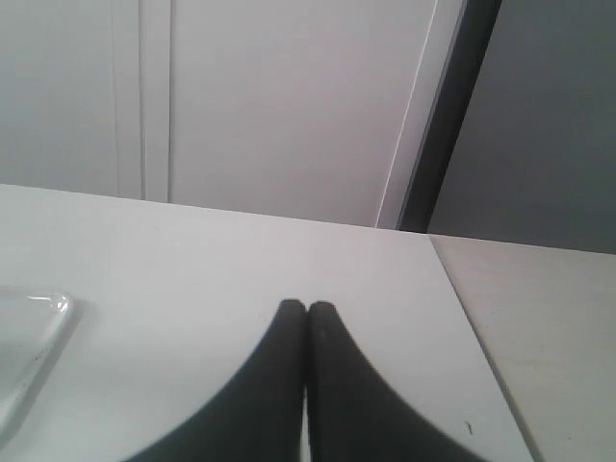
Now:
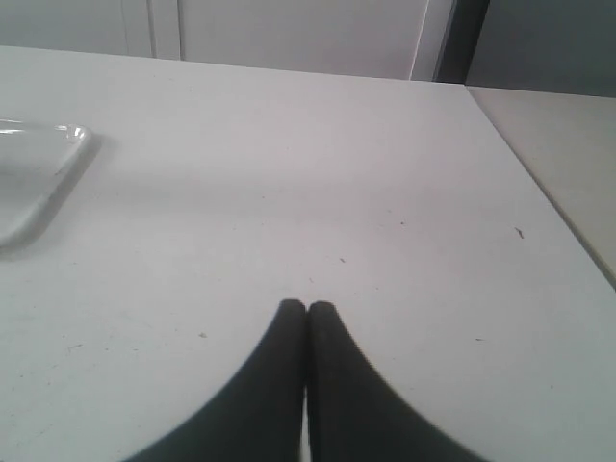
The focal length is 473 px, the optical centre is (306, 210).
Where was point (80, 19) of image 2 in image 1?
[73, 138]
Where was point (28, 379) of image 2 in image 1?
out of view
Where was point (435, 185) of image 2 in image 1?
[394, 363]
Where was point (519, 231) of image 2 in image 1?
[468, 425]
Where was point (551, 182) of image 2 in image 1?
[501, 357]
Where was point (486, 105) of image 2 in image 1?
[446, 258]
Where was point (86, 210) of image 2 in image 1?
[61, 403]
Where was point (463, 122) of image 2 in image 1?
[424, 282]
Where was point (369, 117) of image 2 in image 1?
[337, 275]
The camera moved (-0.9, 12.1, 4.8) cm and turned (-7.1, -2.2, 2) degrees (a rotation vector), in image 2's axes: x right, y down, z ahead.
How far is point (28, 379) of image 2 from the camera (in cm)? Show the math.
Same point in image 1: out of view, so can't triangulate
Depth ≈ 26.8 cm
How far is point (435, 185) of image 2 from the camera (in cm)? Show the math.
Same point in image 1: (394, 363)
Lens distortion: small
Corrected for the turn = (394, 363) rotated by (7.1, 2.2, -2) degrees = (414, 298)
Parallax in y = 298 - 185 = 113 px
Pixels from centre = 298 - 210 = 88 px
Depth = (focal length · move down - pixels from centre · move ahead) / parallax = (473 · 12.1 - 88 · 4.8) / 113 = (5723.3 - 422.4) / 113 = 5300.9 / 113 = 46.9 cm
